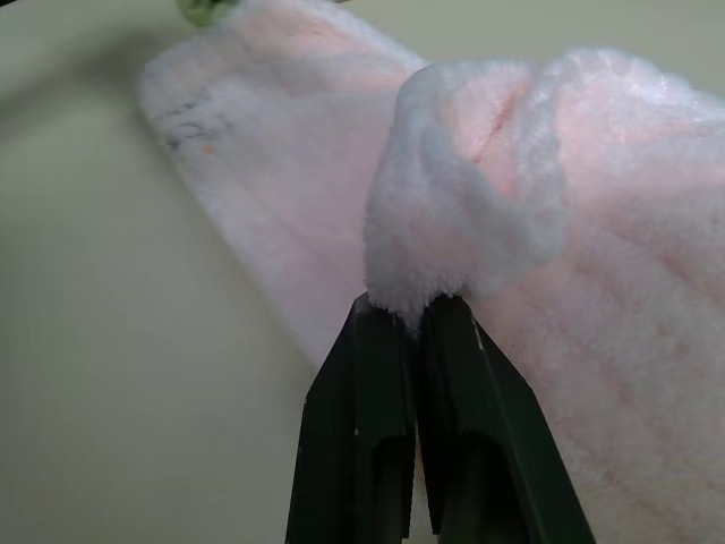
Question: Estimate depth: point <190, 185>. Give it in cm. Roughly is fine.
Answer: Approximately 19 cm

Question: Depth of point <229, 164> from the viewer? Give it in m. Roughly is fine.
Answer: Approximately 0.19 m

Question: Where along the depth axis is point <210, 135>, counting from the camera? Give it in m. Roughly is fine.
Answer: Approximately 0.21 m

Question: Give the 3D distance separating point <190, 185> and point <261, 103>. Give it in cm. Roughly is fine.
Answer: Approximately 5 cm

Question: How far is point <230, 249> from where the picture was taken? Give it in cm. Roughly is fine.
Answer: Approximately 17 cm

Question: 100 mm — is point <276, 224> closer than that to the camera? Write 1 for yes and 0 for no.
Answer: 0

